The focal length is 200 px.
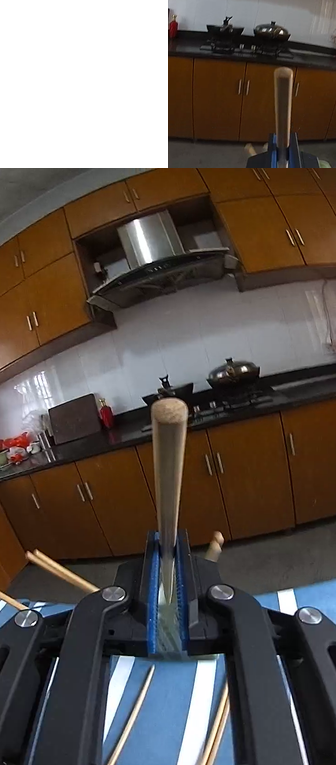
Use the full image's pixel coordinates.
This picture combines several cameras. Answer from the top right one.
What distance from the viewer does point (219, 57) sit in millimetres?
1341

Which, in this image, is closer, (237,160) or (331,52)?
(237,160)

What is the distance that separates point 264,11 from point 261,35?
0.406 metres

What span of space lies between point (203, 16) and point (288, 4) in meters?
0.830

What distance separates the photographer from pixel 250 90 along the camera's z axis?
1.446m

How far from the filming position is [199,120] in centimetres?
147.8

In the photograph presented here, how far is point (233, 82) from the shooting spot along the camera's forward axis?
1410mm

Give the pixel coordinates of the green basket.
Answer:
[324,165]

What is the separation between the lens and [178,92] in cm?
138.5

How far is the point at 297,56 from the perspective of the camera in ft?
5.215

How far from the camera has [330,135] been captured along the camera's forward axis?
1.678m

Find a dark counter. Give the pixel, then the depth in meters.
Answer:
(187, 47), 1.436 meters

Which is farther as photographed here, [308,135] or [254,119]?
[308,135]

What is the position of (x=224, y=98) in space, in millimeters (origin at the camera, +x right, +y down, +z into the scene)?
(-209, 104, 1442)

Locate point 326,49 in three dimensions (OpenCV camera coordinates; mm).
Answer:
(790, -378, 1980)

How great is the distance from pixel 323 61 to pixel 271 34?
0.506m

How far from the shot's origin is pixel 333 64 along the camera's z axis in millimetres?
1527

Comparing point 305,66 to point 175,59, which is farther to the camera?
point 305,66

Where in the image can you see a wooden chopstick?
(283,103)

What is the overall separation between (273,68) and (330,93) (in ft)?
1.781
